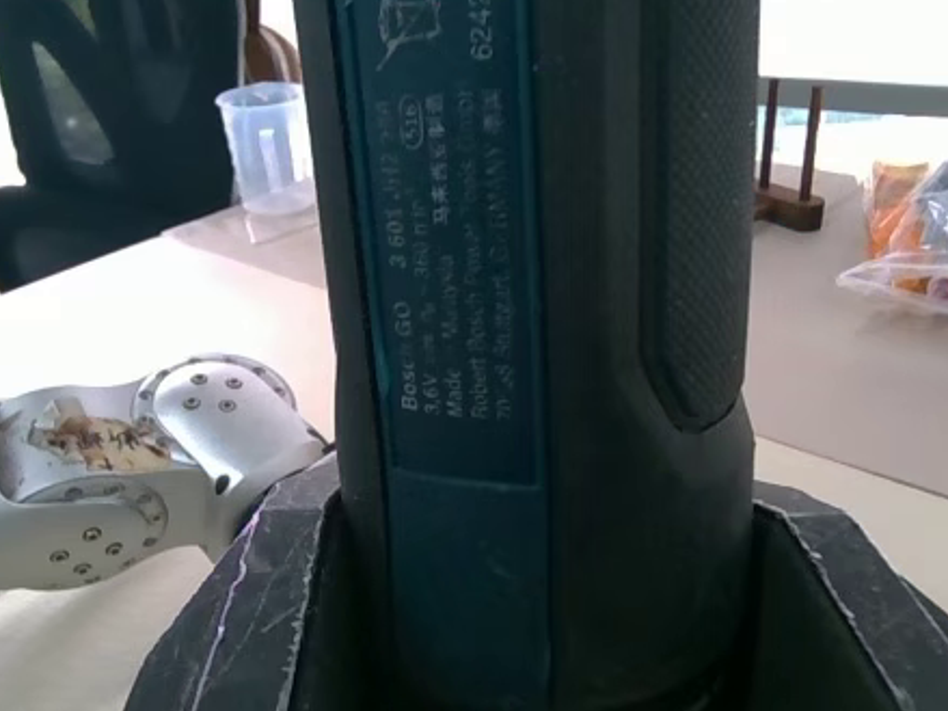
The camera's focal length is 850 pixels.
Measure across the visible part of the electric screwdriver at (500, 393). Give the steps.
Actual span ≈ 3.2 cm
Edges: (337, 393), (739, 393)
Span in the image = 739 - 337 = 402 px
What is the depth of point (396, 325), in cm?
6.3
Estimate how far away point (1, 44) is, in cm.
121.0
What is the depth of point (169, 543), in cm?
28.3
